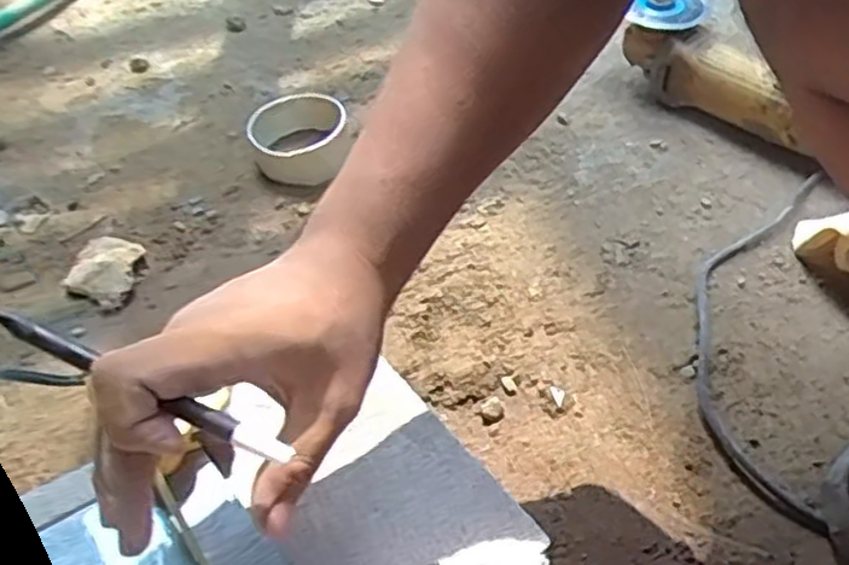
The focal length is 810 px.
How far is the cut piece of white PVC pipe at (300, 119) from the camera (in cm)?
74.6
